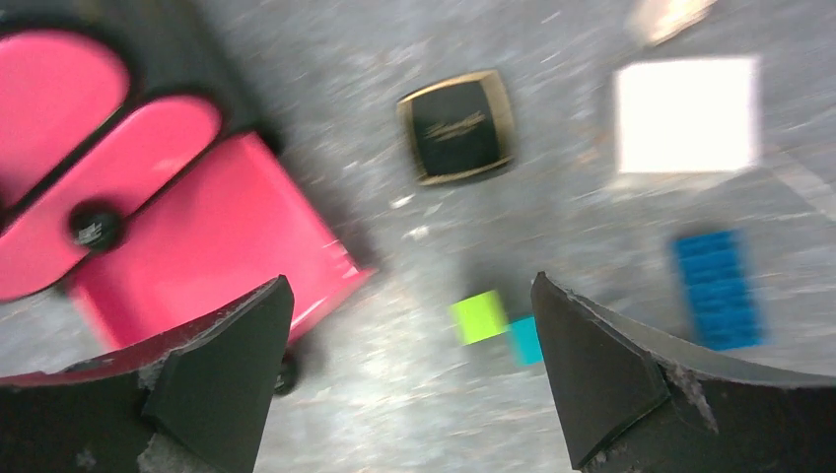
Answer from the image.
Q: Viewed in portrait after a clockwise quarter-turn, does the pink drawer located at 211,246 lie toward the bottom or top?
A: top
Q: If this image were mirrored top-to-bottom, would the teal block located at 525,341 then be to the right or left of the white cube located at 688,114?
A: left
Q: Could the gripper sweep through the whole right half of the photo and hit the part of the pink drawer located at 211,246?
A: no
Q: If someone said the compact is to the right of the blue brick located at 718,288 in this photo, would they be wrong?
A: yes
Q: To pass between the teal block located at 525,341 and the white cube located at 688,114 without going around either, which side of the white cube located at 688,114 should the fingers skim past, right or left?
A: left
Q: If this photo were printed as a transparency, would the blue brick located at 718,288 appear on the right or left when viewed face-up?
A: right
